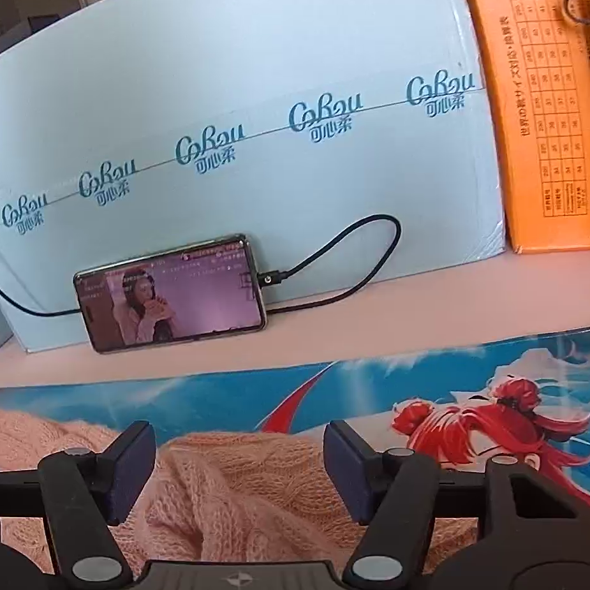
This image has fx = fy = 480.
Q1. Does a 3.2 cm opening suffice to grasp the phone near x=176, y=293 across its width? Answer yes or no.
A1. No.

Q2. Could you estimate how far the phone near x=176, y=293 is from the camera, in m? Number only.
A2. 0.373

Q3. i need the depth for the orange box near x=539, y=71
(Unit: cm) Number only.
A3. 25.9

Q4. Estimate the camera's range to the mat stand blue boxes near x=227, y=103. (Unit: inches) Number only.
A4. 12.4

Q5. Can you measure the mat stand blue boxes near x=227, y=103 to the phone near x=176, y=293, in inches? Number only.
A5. 5.9

